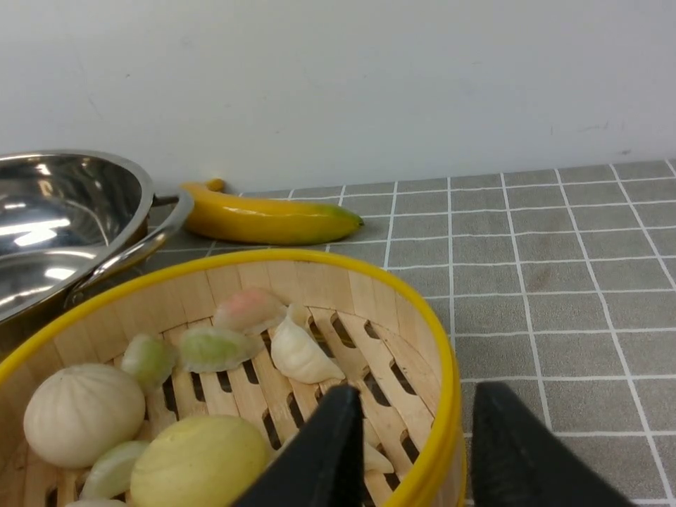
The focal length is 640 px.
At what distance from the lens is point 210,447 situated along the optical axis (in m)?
0.259

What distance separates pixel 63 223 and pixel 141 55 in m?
0.150

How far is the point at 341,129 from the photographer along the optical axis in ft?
1.819

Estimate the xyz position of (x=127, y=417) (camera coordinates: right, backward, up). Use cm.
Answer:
(-9.5, -29.9, -7.5)

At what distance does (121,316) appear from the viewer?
36.0cm

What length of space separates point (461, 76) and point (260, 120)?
17.4cm

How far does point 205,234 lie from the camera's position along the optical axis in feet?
1.694

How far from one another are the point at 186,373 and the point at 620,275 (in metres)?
0.275

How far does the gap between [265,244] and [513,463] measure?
0.427 m

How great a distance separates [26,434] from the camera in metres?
0.289

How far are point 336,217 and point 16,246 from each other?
255 millimetres

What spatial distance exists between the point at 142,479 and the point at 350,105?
36.6 centimetres

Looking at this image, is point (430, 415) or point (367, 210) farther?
point (367, 210)

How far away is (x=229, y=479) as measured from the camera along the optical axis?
0.821 ft

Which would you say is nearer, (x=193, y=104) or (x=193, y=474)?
(x=193, y=474)

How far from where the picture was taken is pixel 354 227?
492 millimetres

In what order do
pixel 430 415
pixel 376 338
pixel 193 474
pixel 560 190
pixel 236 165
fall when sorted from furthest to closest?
1. pixel 236 165
2. pixel 560 190
3. pixel 376 338
4. pixel 430 415
5. pixel 193 474

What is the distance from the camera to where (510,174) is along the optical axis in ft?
1.796

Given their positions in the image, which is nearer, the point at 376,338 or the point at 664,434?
the point at 664,434

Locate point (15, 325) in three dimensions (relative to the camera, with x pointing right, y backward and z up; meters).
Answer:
(-0.156, -0.328, -0.035)

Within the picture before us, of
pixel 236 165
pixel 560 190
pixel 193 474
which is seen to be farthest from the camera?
pixel 236 165

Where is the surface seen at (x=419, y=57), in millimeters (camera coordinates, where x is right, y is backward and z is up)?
(65, -511, 157)

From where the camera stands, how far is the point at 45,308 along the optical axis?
335mm
